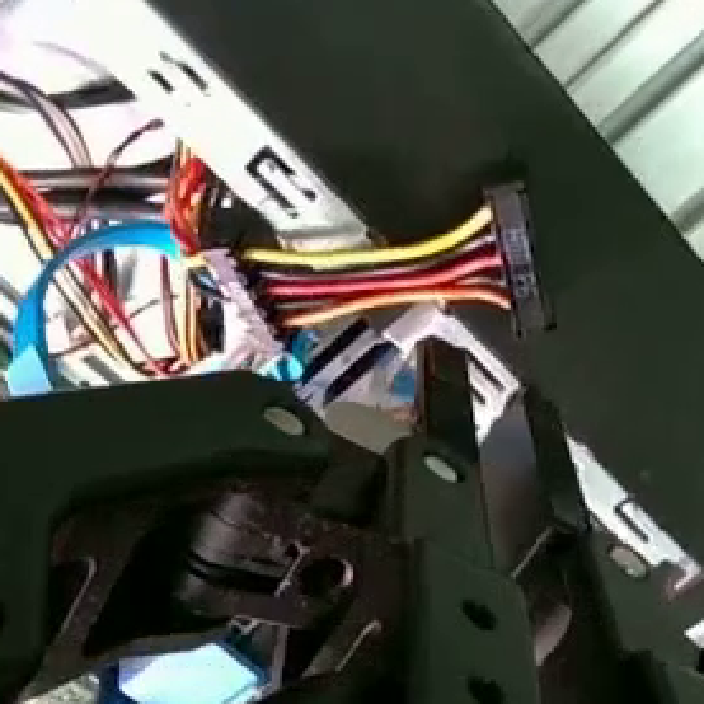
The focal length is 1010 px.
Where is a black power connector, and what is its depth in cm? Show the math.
Position in the image: (514, 257)
Edges: (504, 183), (534, 332)
Size in the image = √((534 − 504)² + (332 − 183)²) = 152 px
Real size ≈ 2.3 cm
Depth = focal length × real size / size in the image = 1010 × 2.3 / 152 = 15.3 cm
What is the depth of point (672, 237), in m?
0.164
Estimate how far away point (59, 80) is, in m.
0.307
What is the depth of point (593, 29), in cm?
30.9
